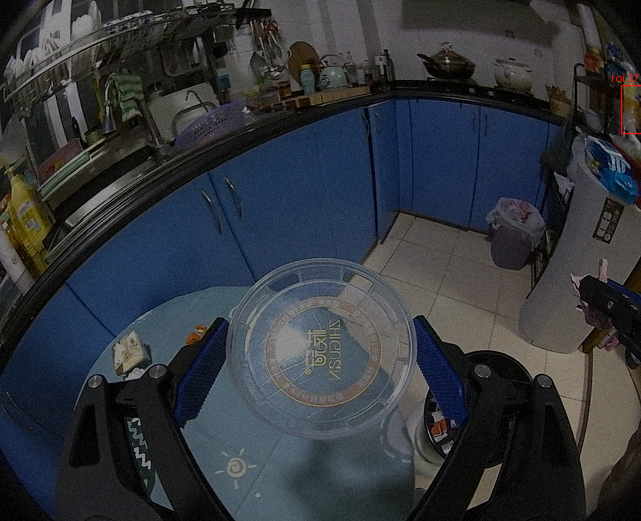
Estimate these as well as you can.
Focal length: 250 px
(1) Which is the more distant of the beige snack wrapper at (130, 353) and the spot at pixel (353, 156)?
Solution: The spot at pixel (353, 156)
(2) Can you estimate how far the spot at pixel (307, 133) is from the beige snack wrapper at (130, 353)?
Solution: 27.1 inches
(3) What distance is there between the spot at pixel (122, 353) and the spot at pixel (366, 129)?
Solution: 42.2 inches
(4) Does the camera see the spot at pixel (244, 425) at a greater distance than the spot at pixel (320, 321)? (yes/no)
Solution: Yes
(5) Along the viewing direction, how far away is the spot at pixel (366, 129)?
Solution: 36.3 inches
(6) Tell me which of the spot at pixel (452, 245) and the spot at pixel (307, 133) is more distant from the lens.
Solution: The spot at pixel (452, 245)
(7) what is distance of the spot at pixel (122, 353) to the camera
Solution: 11.1 inches
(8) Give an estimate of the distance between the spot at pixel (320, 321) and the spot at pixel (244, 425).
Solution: 7.9 inches
